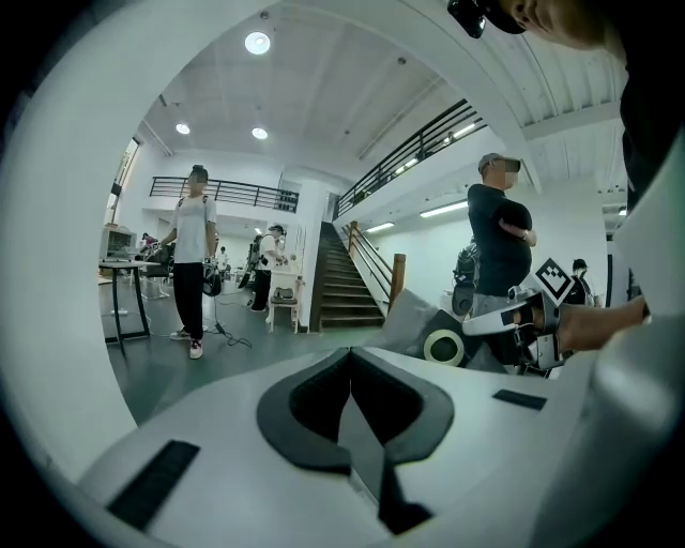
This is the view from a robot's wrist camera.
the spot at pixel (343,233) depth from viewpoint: 5.13 m
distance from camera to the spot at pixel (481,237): 0.69 m
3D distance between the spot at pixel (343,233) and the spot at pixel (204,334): 4.46 m
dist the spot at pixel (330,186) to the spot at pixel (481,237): 6.71 m
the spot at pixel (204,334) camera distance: 1.39 m
